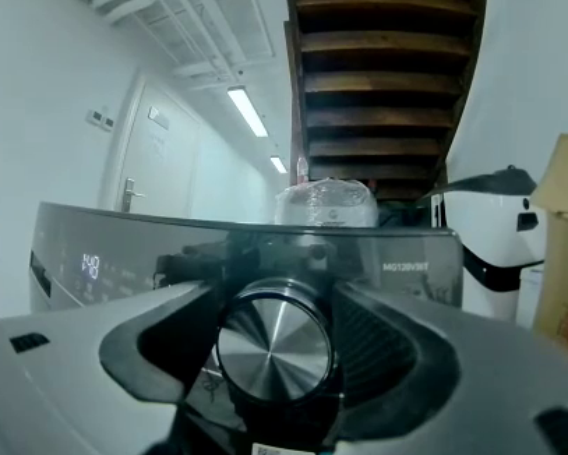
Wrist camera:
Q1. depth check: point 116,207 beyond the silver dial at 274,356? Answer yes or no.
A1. Yes

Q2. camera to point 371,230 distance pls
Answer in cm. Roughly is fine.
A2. Around 11 centimeters

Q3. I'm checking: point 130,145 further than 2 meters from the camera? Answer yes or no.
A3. No

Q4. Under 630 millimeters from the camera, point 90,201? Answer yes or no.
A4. No

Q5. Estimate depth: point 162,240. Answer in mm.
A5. Around 132 millimeters

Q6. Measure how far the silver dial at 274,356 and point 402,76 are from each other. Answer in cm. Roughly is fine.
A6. Around 169 centimeters

